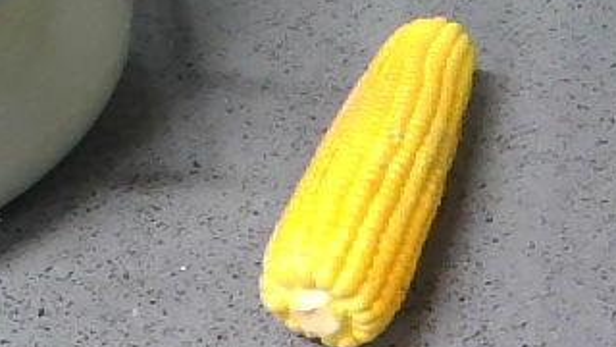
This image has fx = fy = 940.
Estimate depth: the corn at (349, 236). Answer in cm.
30.9cm.
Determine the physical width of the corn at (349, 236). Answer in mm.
47mm.
